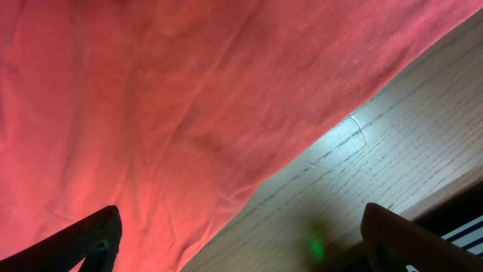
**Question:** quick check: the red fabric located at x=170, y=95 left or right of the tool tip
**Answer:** Relative to my fingers, the red fabric located at x=170, y=95 is on my left.

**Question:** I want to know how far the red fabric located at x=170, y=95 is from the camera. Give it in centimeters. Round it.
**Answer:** From the viewpoint of this photo, the red fabric located at x=170, y=95 is 18 centimetres away.

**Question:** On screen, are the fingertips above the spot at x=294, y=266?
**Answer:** Yes.

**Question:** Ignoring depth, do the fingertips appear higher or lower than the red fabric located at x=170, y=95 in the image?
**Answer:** The fingertips are lower in the image.

